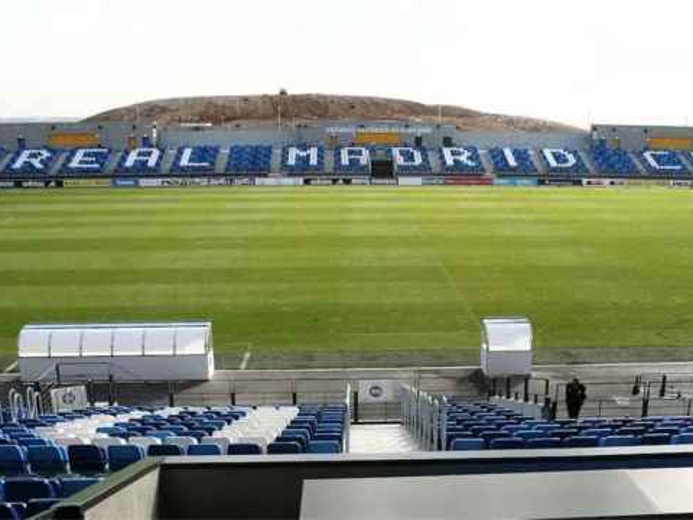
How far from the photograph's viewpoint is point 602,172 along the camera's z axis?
59603 mm

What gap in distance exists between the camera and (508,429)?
8.65 meters

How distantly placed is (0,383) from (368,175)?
4415 centimetres

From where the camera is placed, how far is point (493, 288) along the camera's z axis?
896 inches

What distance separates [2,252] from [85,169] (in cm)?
3244

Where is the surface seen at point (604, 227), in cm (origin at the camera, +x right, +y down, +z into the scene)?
(1395, -176, 3413)

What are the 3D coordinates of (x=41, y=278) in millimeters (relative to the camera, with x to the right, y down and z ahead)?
(-11562, 682, 23659)

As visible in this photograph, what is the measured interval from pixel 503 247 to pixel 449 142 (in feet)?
127

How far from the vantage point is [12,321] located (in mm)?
19342

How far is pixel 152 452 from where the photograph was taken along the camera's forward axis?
6.42 metres

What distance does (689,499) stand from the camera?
7.23 ft

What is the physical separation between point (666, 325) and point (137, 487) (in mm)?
19762

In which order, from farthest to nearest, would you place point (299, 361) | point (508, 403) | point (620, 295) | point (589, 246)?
point (589, 246) → point (620, 295) → point (299, 361) → point (508, 403)

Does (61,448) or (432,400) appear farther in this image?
(432,400)

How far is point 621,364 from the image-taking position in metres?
16.5

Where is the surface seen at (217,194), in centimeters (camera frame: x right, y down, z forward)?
(-971, -494, 4707)

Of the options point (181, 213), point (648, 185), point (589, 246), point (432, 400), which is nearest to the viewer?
point (432, 400)

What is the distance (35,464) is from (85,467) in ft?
1.81

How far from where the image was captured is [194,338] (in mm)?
15497

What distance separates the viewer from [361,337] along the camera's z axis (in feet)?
60.2

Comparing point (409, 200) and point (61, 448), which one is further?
point (409, 200)

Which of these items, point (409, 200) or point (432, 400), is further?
point (409, 200)

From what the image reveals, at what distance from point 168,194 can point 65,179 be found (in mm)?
12668
